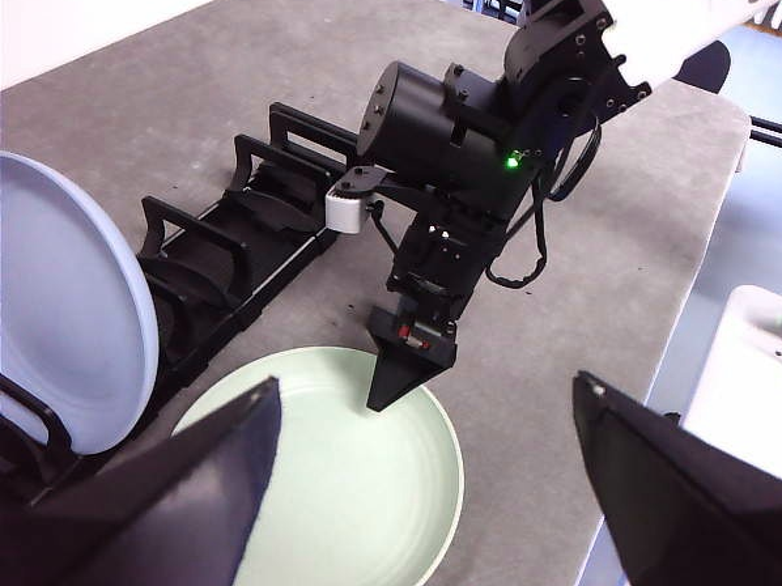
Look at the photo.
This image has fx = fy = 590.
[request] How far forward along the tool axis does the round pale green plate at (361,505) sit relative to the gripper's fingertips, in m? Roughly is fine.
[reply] Roughly 0.21 meters.
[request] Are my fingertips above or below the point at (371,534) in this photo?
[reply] In the photo, the fingertips are above the point at (371,534).
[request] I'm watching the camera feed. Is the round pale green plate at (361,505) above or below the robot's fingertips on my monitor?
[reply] The round pale green plate at (361,505) appears below the robot's fingertips in the image.
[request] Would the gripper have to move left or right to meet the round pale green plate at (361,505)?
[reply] Left, that's it.
